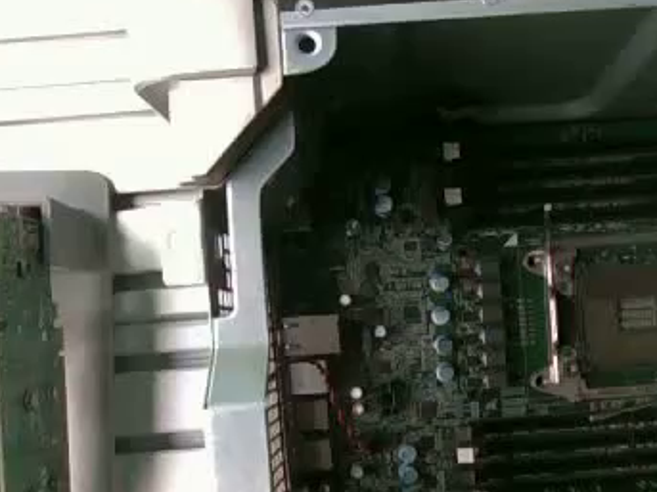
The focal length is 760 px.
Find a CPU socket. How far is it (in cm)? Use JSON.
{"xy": [636, 297], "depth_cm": 35.2}
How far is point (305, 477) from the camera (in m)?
0.338
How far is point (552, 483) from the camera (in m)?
0.349
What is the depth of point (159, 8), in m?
0.200
